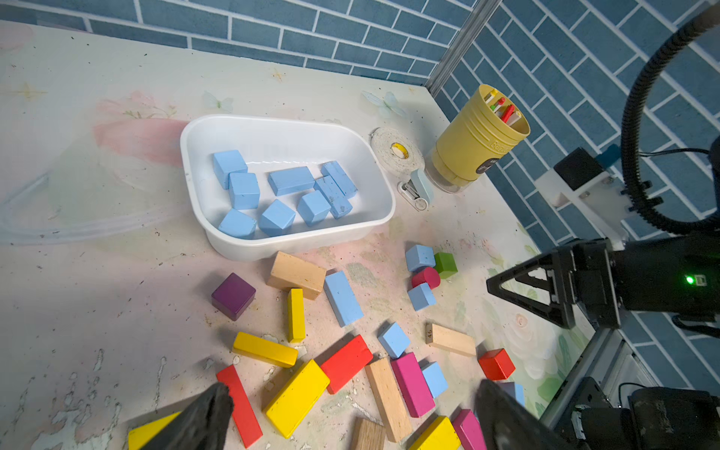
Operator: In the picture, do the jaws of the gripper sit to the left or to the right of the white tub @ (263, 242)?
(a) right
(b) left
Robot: a
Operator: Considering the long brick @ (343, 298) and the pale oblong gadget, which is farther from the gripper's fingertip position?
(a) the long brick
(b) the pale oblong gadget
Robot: b
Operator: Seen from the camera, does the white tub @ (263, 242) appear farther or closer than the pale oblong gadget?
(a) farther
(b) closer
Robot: b
